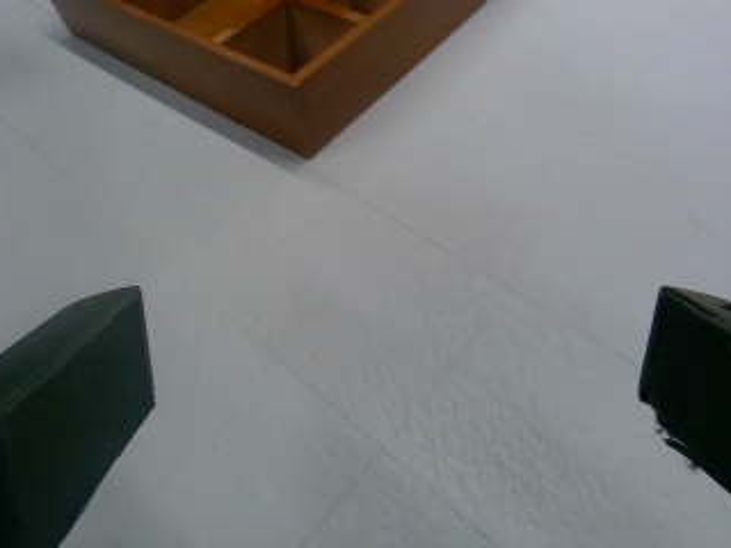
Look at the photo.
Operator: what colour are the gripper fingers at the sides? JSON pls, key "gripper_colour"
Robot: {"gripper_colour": "black"}
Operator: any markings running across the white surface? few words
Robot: thin straight lines, like seams or creases
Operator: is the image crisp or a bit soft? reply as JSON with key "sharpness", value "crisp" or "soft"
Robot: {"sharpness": "soft"}
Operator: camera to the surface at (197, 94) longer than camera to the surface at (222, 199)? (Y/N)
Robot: Y
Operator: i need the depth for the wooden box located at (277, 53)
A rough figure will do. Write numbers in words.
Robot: thirty-one centimetres
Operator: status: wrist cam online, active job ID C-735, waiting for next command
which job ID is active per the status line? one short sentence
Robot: The active job ID is C-735.
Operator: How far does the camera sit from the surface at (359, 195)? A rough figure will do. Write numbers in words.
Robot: twenty-seven centimetres
